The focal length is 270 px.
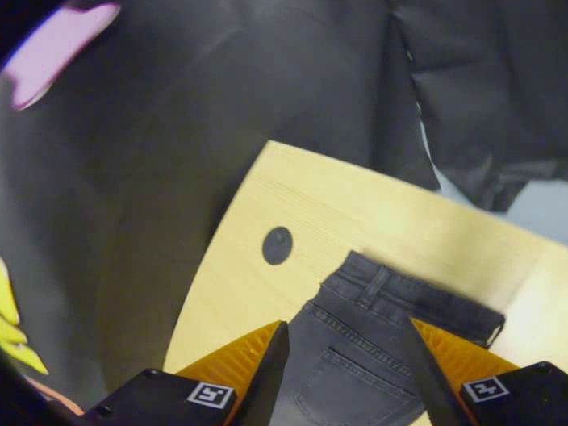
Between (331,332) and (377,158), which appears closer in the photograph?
(331,332)

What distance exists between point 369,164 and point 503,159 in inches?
22.22

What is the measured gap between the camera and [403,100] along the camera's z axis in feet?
1.72

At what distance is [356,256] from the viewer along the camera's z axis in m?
0.24

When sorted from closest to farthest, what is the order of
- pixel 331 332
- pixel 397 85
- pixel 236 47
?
1. pixel 331 332
2. pixel 236 47
3. pixel 397 85

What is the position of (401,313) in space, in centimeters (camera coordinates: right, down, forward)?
(9.8, 10.0, 19.2)

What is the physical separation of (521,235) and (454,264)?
0.07 m

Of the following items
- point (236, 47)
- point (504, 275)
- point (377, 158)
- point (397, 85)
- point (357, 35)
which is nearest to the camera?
point (504, 275)

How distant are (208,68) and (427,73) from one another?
508mm

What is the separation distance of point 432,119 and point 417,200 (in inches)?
22.19

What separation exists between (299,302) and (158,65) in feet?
1.25

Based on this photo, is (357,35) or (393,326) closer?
(393,326)

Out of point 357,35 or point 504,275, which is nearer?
point 504,275

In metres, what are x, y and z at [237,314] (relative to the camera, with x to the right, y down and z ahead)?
(-0.072, 0.161, 0.342)

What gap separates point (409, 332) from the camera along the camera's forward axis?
119 millimetres

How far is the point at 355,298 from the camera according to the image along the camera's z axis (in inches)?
8.90

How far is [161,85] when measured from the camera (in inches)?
10.78

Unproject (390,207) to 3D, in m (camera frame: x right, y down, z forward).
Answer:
(0.108, -0.007, 0.249)

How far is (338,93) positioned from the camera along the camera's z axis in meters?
0.42

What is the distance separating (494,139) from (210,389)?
909mm

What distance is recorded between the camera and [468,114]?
1.777 feet

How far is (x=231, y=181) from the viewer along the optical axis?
422mm

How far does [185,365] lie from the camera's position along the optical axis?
39.8cm
